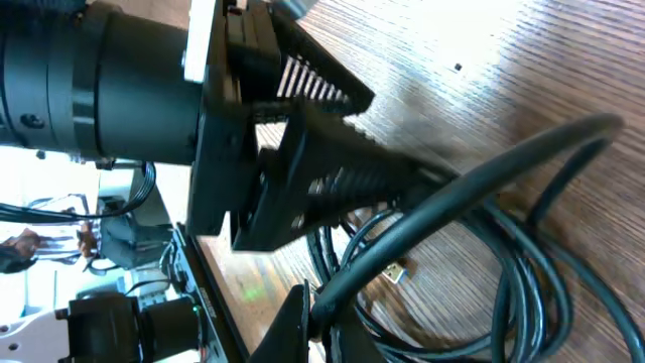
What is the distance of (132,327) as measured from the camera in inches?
12.95

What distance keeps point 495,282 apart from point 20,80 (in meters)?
0.215

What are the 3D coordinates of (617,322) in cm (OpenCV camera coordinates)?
(12.1, 5.7, 13.1)

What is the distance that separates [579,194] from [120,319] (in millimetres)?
386

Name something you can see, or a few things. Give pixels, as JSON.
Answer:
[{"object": "metal USB plug", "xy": [396, 272]}]

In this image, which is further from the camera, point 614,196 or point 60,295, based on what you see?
point 60,295

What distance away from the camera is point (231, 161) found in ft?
0.344

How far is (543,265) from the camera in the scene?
145 mm

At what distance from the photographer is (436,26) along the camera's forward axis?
0.193m

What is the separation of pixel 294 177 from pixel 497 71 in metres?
0.130

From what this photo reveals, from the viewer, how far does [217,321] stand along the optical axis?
38.1 centimetres

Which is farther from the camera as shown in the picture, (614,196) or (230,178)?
(614,196)

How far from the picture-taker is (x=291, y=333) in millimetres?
65

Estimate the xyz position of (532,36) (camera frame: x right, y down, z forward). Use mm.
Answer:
(103, -70, 157)

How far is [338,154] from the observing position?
109mm

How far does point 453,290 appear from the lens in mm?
188

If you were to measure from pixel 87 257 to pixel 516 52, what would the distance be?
9.055 ft

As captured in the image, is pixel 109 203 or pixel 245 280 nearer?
pixel 245 280
